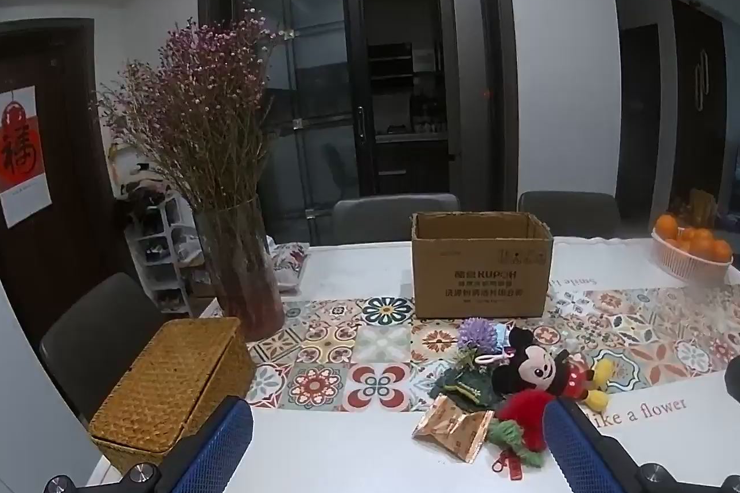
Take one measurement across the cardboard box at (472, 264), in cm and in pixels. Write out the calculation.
Actual size ~ 23.1 cm
Edges: (412, 265), (550, 264)
Apparent size = sqrt((550 - 412)**2 + (265 - 264)**2) = 138 px
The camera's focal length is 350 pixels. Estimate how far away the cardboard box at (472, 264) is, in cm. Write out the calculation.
Depth = focal length * actual size / apparent size = 350 * 23.1 / 138 = 58.6 cm
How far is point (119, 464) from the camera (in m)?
0.308
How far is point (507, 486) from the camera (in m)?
0.336
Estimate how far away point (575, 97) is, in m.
1.375
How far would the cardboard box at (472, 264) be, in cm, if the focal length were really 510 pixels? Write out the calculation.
Depth = focal length * actual size / apparent size = 510 * 23.1 / 138 = 85.4 cm
